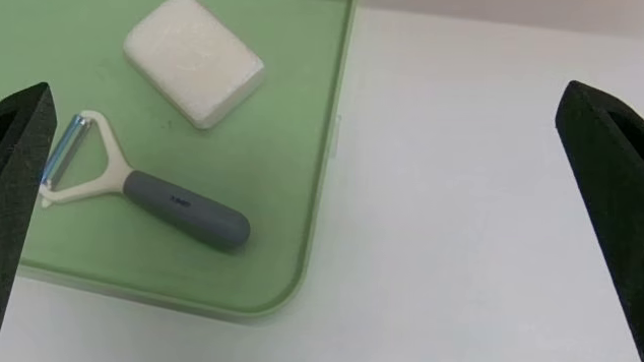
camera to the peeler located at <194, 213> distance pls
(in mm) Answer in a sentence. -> Seen from the camera, the peeler located at <194, 213> lies at a depth of 399 millimeters.
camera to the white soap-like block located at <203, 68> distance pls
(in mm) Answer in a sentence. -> Seen from the camera, the white soap-like block located at <203, 68> lies at a depth of 431 millimeters.
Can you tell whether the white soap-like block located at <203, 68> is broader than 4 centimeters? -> Yes
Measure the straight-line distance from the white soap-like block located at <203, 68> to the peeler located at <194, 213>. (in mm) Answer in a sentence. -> The direct distance between the white soap-like block located at <203, 68> and the peeler located at <194, 213> works out to 96 millimeters.
